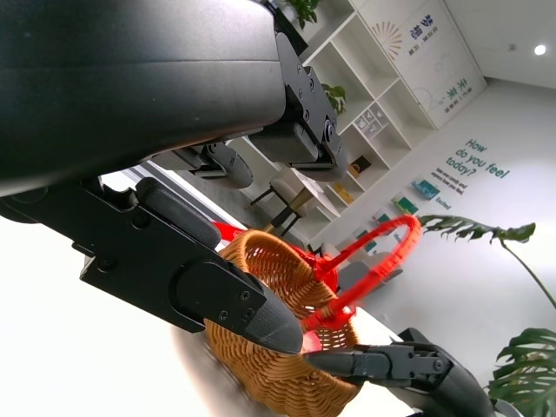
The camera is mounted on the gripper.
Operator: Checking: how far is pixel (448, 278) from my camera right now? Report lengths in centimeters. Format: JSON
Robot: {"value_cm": 297.2}
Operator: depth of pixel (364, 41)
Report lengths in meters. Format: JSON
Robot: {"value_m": 3.690}
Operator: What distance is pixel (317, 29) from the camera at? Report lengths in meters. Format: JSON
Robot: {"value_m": 3.744}
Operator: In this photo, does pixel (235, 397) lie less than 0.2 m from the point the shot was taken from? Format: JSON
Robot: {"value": false}
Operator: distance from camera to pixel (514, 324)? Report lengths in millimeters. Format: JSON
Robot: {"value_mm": 2461}
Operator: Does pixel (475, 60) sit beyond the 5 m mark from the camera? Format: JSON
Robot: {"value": false}
